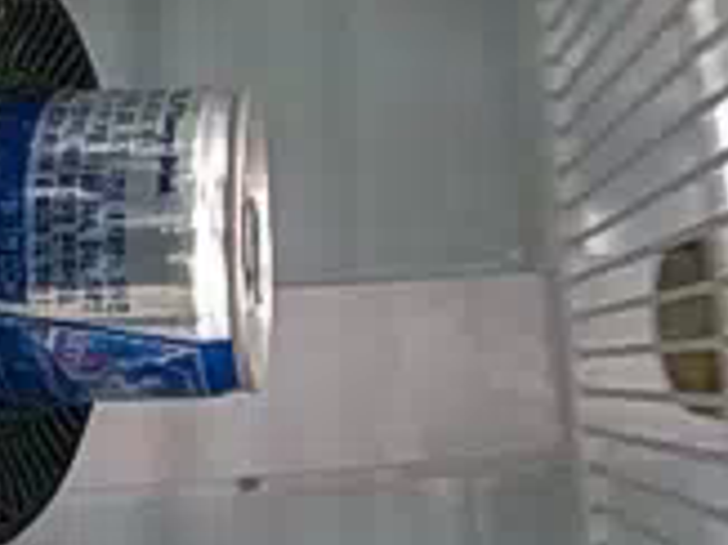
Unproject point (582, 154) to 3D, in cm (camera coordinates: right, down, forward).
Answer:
(9.3, -5.0, 40.6)

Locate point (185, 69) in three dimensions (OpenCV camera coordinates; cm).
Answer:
(-8.5, -9.7, 46.5)

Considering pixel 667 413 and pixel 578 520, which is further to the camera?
pixel 578 520

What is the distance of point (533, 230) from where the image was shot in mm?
458

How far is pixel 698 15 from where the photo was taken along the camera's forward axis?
0.925 feet

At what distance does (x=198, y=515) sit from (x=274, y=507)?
3.4 centimetres

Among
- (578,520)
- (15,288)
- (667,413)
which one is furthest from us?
(578,520)

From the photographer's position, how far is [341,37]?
46.4 cm

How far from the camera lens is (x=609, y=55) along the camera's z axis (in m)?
0.395

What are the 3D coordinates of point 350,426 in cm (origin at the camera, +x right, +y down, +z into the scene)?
(-0.5, 6.9, 44.1)

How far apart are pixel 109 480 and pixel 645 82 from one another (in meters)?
0.284

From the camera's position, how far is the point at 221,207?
147 millimetres

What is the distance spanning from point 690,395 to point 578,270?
128mm

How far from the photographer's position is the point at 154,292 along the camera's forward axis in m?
0.145

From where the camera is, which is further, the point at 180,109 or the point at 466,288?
the point at 466,288

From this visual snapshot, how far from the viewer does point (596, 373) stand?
1.361ft

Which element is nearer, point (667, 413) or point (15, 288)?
point (15, 288)

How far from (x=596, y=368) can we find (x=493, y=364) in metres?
0.050

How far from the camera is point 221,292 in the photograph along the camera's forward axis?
148 millimetres

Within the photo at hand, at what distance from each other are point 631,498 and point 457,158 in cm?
17.3

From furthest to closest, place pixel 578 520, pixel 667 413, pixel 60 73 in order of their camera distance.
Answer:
pixel 578 520
pixel 667 413
pixel 60 73

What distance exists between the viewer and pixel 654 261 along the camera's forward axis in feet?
1.173

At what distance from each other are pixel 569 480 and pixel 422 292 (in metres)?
0.110
